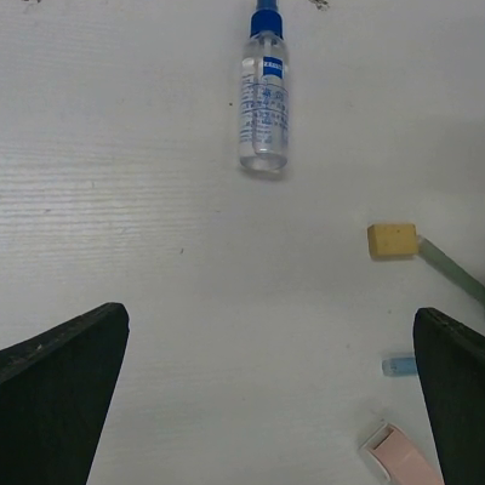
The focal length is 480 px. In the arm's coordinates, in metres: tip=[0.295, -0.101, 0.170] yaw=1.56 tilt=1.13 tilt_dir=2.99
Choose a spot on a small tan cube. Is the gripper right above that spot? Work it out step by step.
Small tan cube: at (391, 240)
Spot straight below the gripper: (203, 341)
Offset right in the picture ≈ 0.124 m
Offset up in the picture ≈ 0.071 m
Picture right, in the arm's axes = (cos(yaw), sin(yaw)) = (cos(1.56), sin(1.56)) = (0.011, 1.000)
Picture up, in the arm's axes = (-sin(yaw), cos(yaw)) = (-1.000, 0.011)
Move = offset right × picture right + offset up × picture up = 0.124 × (0.011, 1.000) + 0.071 × (-1.000, 0.011) = (-0.070, 0.125) m
Goal = tip + move = (0.295, -0.101) + (-0.070, 0.125) = (0.225, 0.024) m
Length of the move = √((-0.070)² + 0.125²) = 0.143 m
Lined up (within 0.02 m)? 0.143 ≥ 0.02, so no
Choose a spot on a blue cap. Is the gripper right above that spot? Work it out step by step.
Blue cap: at (267, 20)
Spot straight below the gripper: (203, 341)
Offset right in the picture ≈ 0.029 m
Offset up in the picture ≈ 0.215 m
Picture right, in the arm's axes = (cos(yaw), sin(yaw)) = (cos(1.56), sin(1.56)) = (0.011, 1.000)
Picture up, in the arm's axes = (-sin(yaw), cos(yaw)) = (-1.000, 0.011)
Move = offset right × picture right + offset up × picture up = 0.029 × (0.011, 1.000) + 0.215 × (-1.000, 0.011) = (-0.215, 0.031) m
Goal = tip + move = (0.295, -0.101) + (-0.215, 0.031) = (0.080, -0.070) m
Length of the move = √((-0.215)² + 0.031²) = 0.217 m
Lined up (within 0.02 m)? 0.217 ≥ 0.02, so no
